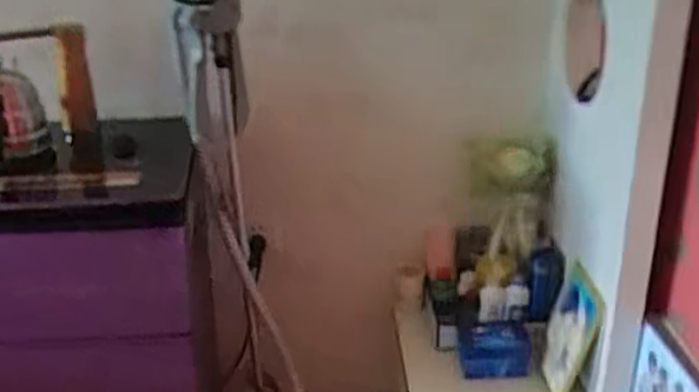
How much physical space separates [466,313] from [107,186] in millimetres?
795

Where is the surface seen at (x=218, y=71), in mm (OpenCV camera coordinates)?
(-217, -207, 1359)

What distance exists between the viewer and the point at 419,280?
68.58 inches

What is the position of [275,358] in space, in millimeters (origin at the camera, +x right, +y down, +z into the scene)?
(-156, 342, 1710)

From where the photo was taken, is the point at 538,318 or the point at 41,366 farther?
the point at 538,318

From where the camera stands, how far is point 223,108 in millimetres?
1408

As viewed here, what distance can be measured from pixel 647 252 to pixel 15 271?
3.372 feet

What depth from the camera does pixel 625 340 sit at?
1.37 meters

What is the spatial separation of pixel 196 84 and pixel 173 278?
33.2 centimetres

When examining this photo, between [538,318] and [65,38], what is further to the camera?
[538,318]

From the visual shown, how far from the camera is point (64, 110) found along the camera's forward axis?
4.779 ft

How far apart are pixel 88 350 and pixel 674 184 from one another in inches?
38.37

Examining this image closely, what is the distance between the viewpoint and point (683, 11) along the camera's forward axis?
1.12 metres

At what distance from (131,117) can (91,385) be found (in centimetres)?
58.1

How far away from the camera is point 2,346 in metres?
1.38

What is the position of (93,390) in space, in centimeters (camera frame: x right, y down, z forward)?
(-44.5, 33.8, 141.0)

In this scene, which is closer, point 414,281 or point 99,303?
point 99,303

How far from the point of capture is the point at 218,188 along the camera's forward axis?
4.907 ft

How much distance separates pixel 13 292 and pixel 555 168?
1.01 meters

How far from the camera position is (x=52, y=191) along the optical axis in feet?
4.38

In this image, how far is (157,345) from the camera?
1.38 meters
